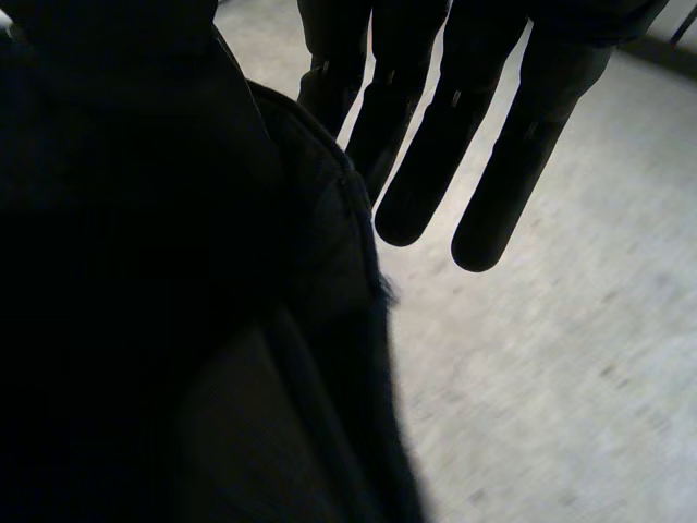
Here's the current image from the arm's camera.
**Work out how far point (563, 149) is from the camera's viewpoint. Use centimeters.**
85.2

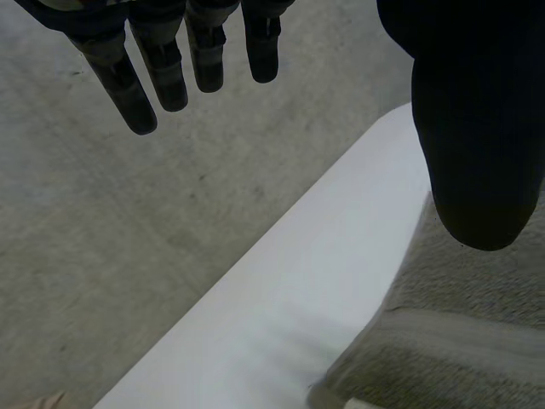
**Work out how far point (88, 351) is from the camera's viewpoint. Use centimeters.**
51.9

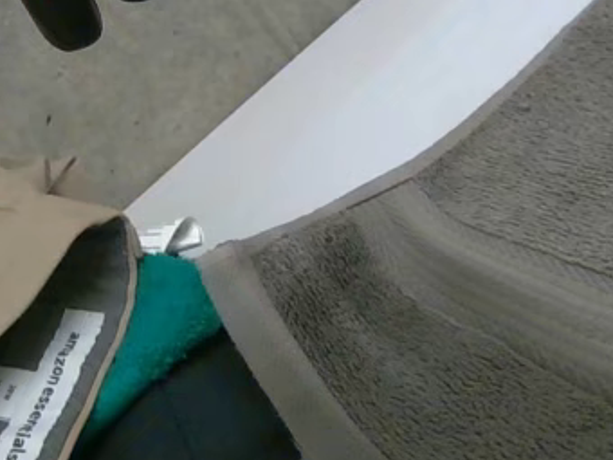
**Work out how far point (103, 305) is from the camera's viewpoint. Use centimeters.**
28.1

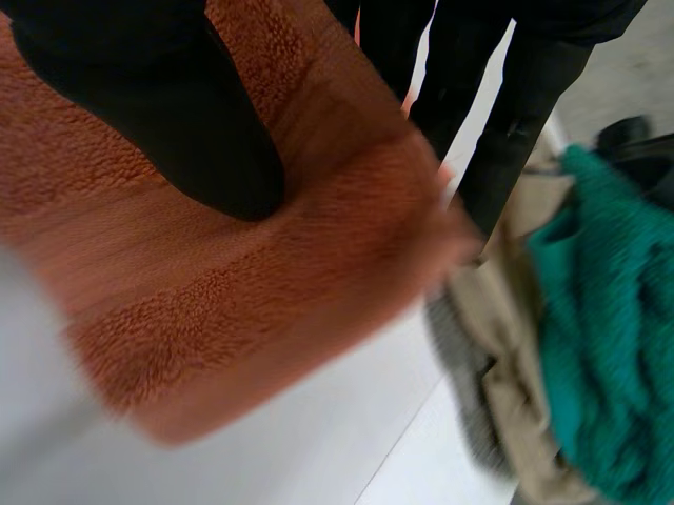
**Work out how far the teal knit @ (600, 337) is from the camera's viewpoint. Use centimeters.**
19.2

